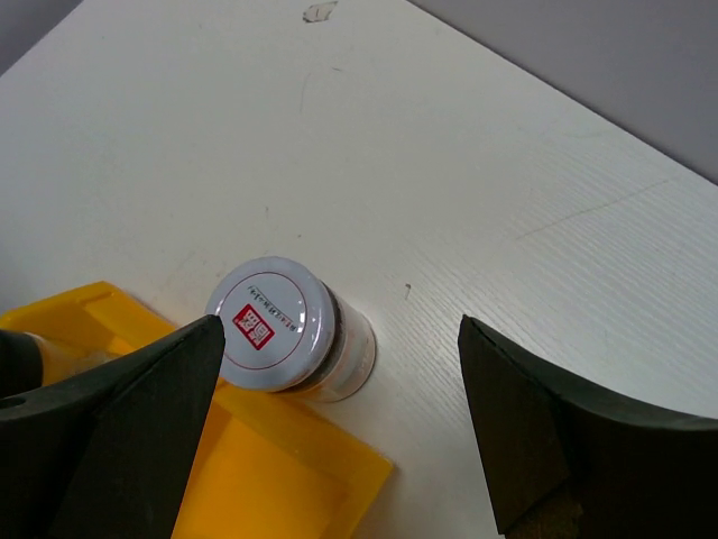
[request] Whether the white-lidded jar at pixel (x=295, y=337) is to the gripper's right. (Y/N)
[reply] N
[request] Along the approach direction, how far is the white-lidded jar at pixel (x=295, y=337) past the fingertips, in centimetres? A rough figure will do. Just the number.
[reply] 2
